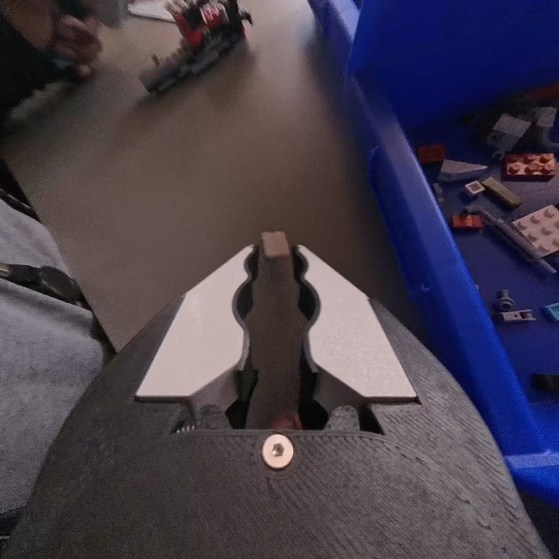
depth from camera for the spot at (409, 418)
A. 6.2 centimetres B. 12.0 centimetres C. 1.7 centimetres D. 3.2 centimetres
A
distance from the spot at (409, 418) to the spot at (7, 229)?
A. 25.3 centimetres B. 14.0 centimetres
A
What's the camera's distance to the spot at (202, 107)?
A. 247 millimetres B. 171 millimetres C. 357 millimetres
A
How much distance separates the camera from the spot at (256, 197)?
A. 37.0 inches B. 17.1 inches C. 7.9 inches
C
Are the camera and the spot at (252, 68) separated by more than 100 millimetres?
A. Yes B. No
A
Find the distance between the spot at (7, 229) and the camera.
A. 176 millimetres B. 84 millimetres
A
